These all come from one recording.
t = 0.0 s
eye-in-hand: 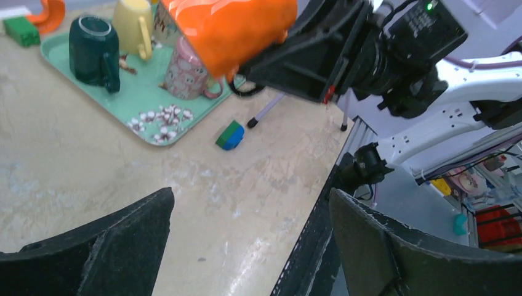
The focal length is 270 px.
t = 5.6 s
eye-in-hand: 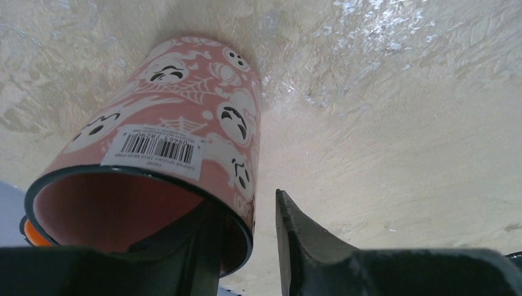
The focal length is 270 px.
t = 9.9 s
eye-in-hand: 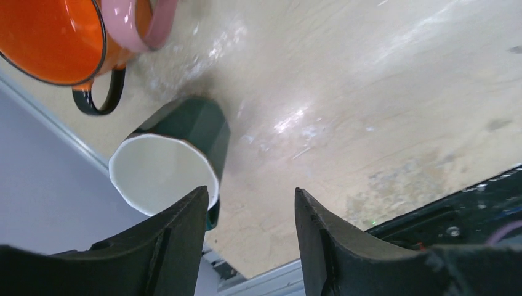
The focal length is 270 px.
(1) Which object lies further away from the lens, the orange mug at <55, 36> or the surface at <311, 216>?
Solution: The orange mug at <55, 36>.
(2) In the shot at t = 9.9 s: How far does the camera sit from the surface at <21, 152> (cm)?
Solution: 31.1 centimeters.
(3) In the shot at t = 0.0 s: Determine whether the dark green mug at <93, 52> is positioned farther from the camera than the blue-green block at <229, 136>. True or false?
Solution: False.
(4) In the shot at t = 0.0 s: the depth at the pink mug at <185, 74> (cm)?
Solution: 53.4 centimeters.
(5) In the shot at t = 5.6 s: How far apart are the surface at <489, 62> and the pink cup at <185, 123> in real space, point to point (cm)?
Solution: 19.7 centimeters.
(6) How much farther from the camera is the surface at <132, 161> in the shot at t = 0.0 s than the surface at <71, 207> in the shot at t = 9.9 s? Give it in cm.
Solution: 15.1 centimeters.
